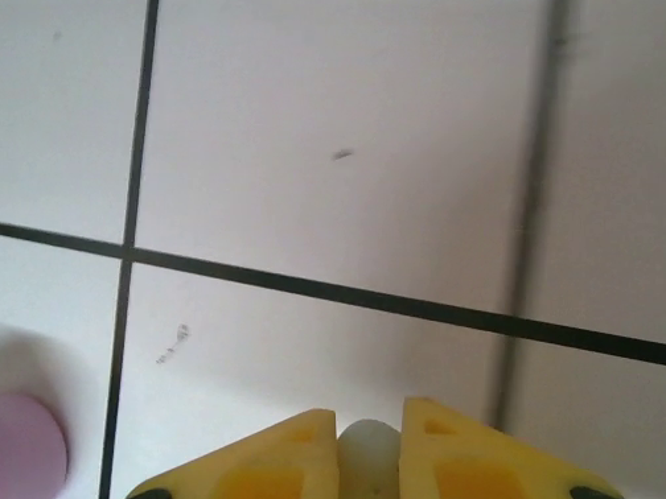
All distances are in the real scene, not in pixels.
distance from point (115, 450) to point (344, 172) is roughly 9.9 cm
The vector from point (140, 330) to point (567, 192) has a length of 11.0 cm.
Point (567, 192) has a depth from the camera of 10.0 cm.
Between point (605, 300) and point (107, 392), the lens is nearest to point (605, 300).
